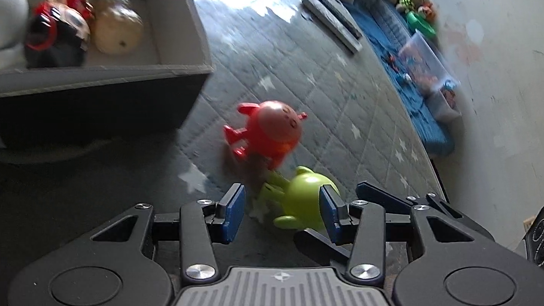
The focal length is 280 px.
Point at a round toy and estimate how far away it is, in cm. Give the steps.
Pixel: (271, 134)
Edges: (254, 152), (273, 100)
Size in the image = sqrt((273 - 254)^2 + (152 - 100)^2) = 55 px
Actual size: about 4.6 cm
Depth = focal length * actual size / size in the image = 280 * 4.6 / 55 = 23.4 cm
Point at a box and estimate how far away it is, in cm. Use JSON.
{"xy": [425, 67], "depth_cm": 167.5}
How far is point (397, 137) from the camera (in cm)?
45.9
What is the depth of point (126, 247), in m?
0.064
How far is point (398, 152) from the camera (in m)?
0.434
